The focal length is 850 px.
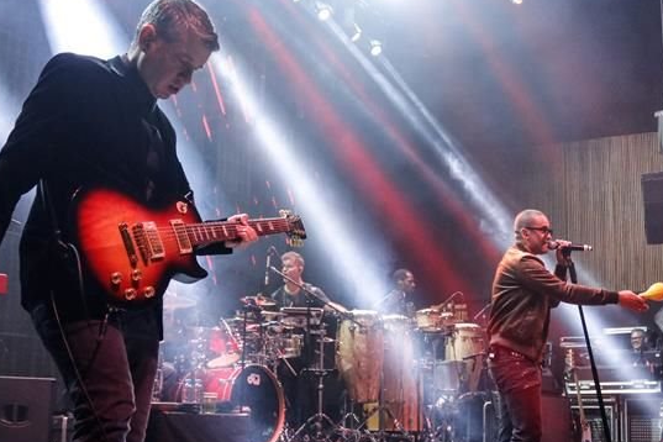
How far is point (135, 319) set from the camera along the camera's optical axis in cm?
251

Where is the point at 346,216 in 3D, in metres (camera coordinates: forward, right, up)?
(14.99, 0.27, 0.07)

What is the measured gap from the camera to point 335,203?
14.8 metres

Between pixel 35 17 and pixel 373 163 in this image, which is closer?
pixel 35 17

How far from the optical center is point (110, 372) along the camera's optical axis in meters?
2.33

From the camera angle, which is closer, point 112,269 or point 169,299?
point 112,269

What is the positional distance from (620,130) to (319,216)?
533 cm

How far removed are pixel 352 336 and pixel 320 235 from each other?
16.9 ft

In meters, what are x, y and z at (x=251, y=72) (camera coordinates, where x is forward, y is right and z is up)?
(12.69, -1.17, 2.18)

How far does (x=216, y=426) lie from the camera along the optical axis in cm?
505

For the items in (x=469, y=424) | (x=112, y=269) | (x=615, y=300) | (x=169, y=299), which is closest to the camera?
(x=112, y=269)

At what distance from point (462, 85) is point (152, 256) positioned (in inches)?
543

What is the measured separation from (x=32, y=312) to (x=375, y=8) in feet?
35.4

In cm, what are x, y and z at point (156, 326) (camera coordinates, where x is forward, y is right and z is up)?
(257, -53, -32)

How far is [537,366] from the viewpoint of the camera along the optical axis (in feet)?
16.0

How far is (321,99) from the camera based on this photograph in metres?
14.2

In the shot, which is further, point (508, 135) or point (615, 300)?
point (508, 135)

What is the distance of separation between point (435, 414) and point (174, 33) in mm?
8191

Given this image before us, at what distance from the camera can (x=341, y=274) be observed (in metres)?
14.4

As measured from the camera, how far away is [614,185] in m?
14.3

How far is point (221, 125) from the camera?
12052mm

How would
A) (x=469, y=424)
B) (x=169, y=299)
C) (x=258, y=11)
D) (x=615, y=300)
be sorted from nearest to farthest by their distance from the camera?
1. (x=615, y=300)
2. (x=169, y=299)
3. (x=469, y=424)
4. (x=258, y=11)

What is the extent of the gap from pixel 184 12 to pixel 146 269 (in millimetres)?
790
